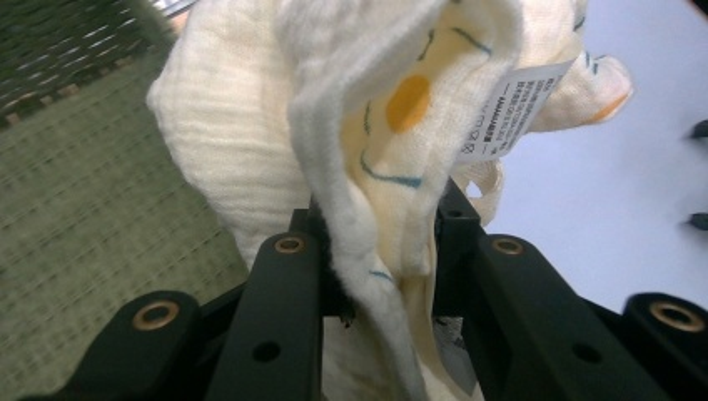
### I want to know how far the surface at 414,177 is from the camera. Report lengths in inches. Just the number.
3.1

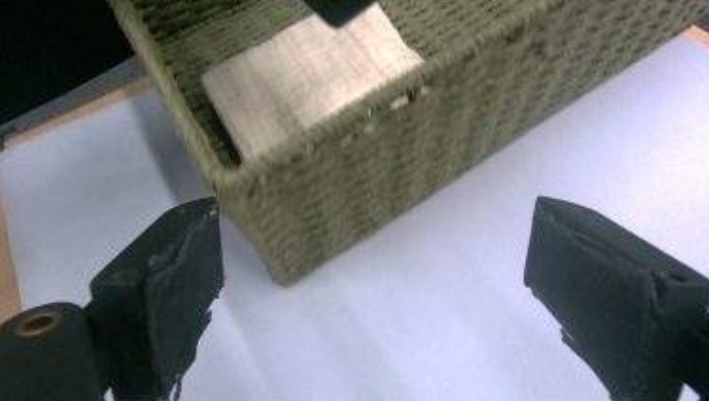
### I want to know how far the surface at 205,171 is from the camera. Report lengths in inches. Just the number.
5.5

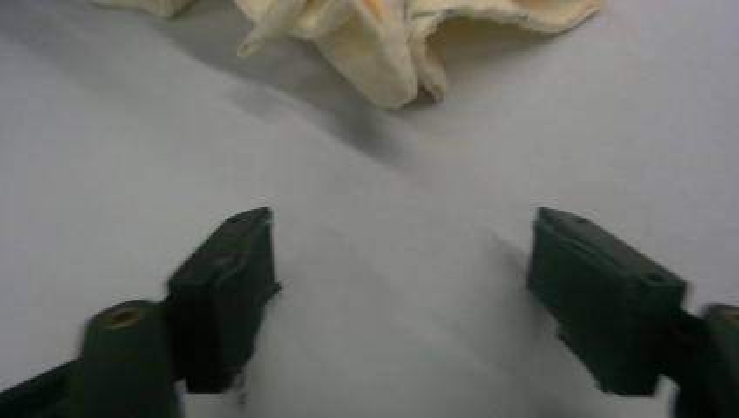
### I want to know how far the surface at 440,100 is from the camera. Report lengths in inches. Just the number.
5.7

